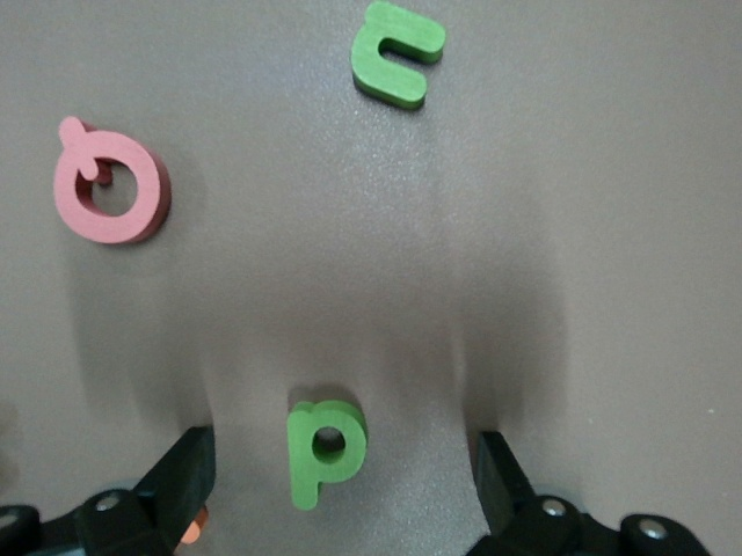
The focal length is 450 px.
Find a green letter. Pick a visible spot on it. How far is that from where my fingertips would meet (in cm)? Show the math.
Where the fingertips would meet: at (346, 452), depth ≈ 16.4 cm
Green letter: at (315, 466), depth ≈ 13.9 cm
Ahead = object depth - fingertip depth = 13.9 - 16.4 = -2.5 cm
Right of the fingertips ≈ -0.8 cm
Down from the fingertips ≈ -0.5 cm
Straight-line distance = √(ahead² + right² + down²) = √((-2.5)² + (-0.8)² + (-0.5)²) = 2.7 cm
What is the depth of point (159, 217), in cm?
13.6
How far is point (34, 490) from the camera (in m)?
0.149
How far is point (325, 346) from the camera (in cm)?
14.3
